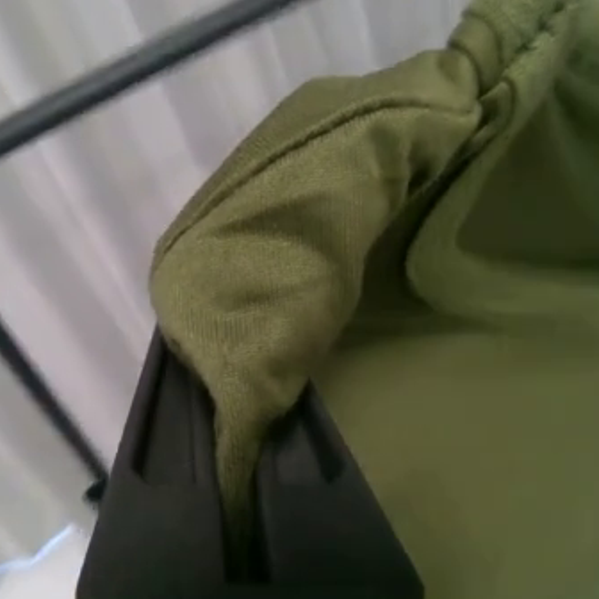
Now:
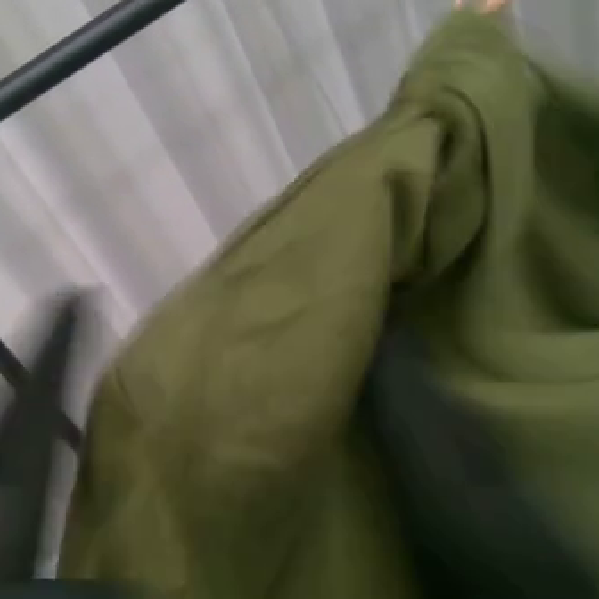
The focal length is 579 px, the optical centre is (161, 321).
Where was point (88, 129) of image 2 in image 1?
[117, 129]
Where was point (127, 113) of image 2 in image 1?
[158, 116]
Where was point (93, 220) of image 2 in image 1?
[113, 220]
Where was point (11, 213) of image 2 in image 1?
[31, 205]
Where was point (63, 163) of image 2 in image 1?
[88, 160]
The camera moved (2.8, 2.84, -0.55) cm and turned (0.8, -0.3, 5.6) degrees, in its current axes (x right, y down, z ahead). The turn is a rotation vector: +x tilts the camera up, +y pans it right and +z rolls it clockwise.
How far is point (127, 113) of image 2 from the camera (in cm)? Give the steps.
Same point in image 1: (158, 116)
Lens distortion: small
Without the rotation = (158, 116) rotated by (-0.8, 0.3, -5.6) degrees = (142, 126)
Parallax in x = 142 - 127 = 15 px
Pixels from centre = 142 - 161 = -19 px
Depth = (focal length * move right - pixels from centre * move ahead) / parallax = (579 * 2.8 - (-19) * (-0.55)) / 15 = (1621.2 - 10.45) / 15 = 1610.75 / 15 = 107.4 cm
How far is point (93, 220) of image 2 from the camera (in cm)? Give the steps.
Same point in image 1: (113, 220)
Lens distortion: small
Without the rotation = (113, 220) rotated by (-0.8, 0.3, -5.6) degrees = (107, 233)
Parallax in x = 107 - 93 = 14 px
Pixels from centre = 107 - 161 = -54 px
Depth = (focal length * move right - pixels from centre * move ahead) / parallax = (579 * 2.8 - (-54) * (-0.55)) / 14 = (1621.2 - 29.7) / 14 = 1591.5 / 14 = 113.7 cm
